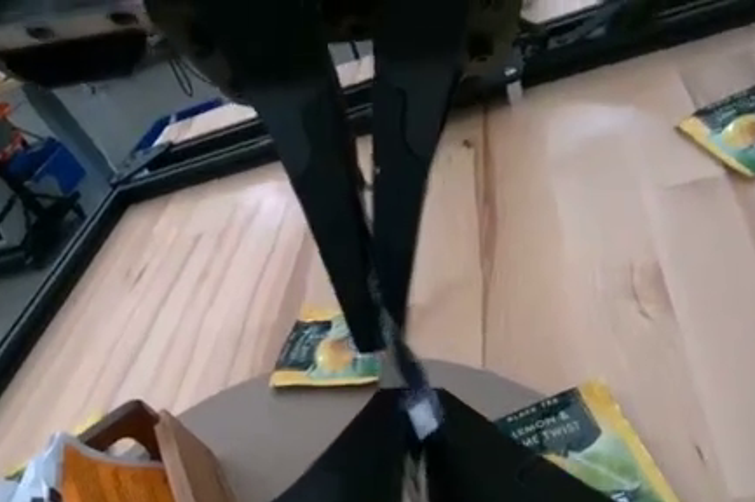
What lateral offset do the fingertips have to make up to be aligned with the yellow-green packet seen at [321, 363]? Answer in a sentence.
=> For the fingers to line up with the yellow-green packet seen at [321, 363], the hand should shift 3.5 cm left.
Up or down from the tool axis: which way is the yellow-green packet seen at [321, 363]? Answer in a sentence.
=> In gripper coordinates, pointing straight at the yellow-green packet seen at [321, 363] requires the gripper to move down.
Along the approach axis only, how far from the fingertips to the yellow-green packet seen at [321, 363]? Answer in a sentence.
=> The axial distance from the jaws to the yellow-green packet seen at [321, 363] is 20.1 cm.
